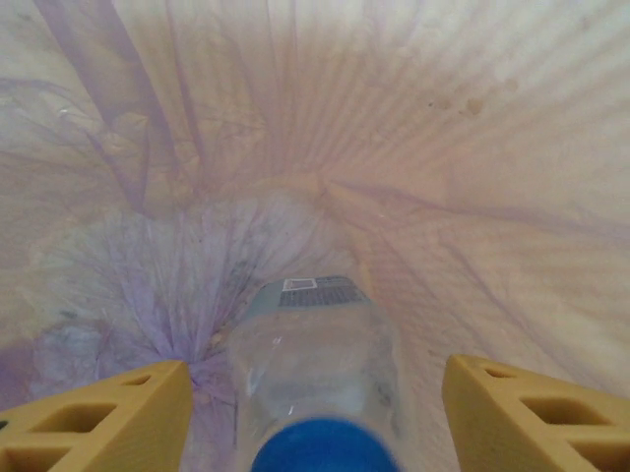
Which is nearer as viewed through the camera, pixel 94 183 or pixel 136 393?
pixel 136 393

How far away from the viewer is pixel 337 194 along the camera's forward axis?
25.2 centimetres

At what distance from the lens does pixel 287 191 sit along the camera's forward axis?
0.814ft

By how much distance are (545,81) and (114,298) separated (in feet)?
1.084

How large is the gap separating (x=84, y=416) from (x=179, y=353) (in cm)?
16.0

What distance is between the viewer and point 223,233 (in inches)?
9.44

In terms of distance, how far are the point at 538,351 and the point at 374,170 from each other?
0.554 ft

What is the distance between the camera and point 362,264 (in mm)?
251

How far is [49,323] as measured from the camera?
217 mm

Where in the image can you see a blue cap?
[324, 448]

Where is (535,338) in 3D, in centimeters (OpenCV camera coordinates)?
(15.5, 7.3, 26.3)

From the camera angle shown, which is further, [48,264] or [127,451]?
[48,264]

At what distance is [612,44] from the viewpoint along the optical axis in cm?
29.0

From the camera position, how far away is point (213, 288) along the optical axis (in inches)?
9.17

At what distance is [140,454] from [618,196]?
1.117 ft

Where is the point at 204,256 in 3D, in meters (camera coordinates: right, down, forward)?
(-0.066, 0.014, 0.236)

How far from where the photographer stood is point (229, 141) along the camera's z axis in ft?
0.807

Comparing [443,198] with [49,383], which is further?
[443,198]
